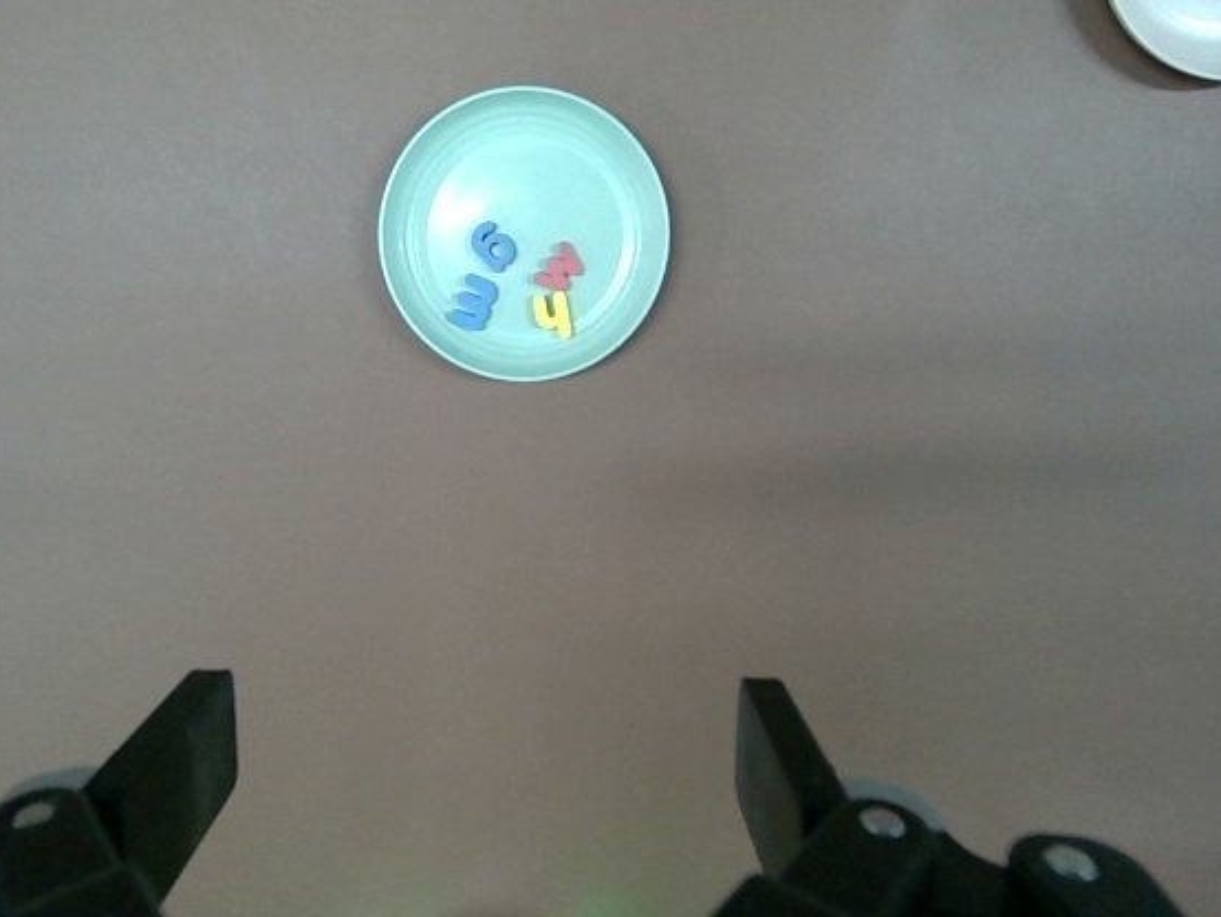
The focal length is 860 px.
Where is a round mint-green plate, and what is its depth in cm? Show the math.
Pixel: (602, 157)
Edges: (524, 87), (524, 382)
Apparent span = 382 - 87 = 295 px
True span: about 20.0 cm
Depth = focal length * true span / apparent span = 860 * 20.0 / 295 = 58.3 cm
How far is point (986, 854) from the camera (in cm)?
69.0
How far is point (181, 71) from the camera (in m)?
0.587
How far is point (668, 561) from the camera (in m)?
0.648
